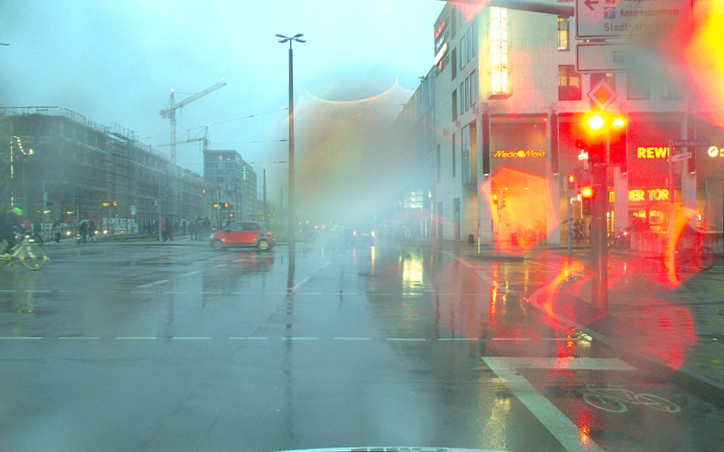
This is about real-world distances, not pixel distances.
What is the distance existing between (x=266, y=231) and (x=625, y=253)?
18.0 meters

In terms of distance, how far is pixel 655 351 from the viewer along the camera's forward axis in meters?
7.14

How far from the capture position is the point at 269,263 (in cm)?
3291

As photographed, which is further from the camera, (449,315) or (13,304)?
(449,315)

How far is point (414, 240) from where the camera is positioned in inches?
2241

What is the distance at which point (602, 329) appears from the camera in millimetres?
8793

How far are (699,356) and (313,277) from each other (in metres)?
11.0

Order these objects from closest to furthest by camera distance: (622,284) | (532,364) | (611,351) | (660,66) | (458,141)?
(532,364) < (611,351) < (660,66) < (622,284) < (458,141)

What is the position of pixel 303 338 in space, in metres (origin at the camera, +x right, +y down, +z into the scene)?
(-0.83, 1.43, 7.87)

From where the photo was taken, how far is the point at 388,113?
184ft

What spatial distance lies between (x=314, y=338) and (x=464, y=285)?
44.3 metres

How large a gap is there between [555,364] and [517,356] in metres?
0.50

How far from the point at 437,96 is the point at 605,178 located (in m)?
19.7

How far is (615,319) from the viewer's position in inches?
373

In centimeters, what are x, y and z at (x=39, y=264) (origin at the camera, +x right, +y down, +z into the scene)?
(-934, 113, 1729)

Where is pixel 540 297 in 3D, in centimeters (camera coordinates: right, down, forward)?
(356, 148, 1256)

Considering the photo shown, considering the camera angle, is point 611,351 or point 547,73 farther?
point 547,73

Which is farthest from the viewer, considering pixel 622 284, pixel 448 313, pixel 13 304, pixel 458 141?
pixel 448 313

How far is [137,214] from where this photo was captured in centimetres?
7296

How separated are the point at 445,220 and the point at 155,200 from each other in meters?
25.7

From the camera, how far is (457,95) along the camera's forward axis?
52.5 metres

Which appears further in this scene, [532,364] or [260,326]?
[260,326]

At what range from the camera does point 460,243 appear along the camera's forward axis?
56.5m
